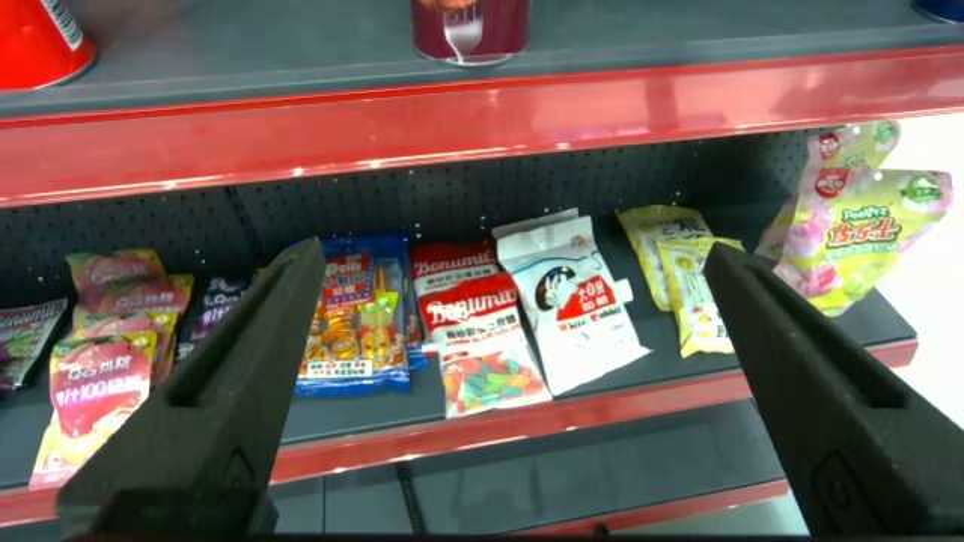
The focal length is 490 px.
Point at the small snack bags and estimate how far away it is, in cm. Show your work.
Pixel: (565, 301)
Edges: (526, 312), (611, 278)
Size in the image = sqrt((611 - 526)**2 + (312 - 278)**2) = 92 px
Real size ~ 12.4 cm
Distance from the camera = focal length * real size / size in the image = 490 * 12.4 / 92 = 66.0 cm
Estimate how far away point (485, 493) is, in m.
0.88
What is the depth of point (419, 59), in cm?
25.8
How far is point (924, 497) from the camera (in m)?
0.07
